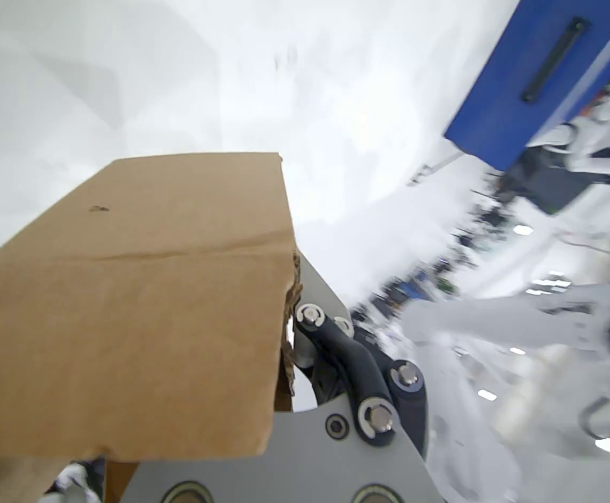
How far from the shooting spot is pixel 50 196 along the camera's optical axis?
0.156 m

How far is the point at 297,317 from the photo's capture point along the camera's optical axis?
0.301 ft

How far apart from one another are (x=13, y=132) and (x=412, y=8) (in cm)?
35.0

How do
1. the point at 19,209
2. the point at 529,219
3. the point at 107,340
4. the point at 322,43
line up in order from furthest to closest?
the point at 529,219, the point at 322,43, the point at 19,209, the point at 107,340

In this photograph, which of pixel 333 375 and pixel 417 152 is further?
pixel 417 152

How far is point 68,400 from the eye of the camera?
0.116 feet

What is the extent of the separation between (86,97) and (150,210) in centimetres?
13.5

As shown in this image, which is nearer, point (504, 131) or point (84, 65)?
point (84, 65)

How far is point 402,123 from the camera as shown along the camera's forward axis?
1.305ft

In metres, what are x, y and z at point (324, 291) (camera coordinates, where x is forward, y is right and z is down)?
(0.105, 0.008, 0.016)

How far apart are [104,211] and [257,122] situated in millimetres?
194

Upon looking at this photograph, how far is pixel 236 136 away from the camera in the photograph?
0.225 metres

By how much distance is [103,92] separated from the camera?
138 millimetres

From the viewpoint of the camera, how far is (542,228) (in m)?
5.265

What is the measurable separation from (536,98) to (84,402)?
662mm

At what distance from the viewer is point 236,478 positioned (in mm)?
46

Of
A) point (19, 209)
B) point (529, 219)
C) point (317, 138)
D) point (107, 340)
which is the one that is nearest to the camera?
point (107, 340)

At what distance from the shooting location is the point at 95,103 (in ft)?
0.456

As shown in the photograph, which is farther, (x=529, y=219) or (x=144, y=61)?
(x=529, y=219)

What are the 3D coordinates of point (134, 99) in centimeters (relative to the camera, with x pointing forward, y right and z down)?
(15.2, -11.2, -10.1)

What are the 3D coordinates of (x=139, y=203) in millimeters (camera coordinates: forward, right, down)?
(73, -51, -15)

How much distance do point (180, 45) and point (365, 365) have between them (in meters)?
0.205

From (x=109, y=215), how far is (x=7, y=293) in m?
0.030
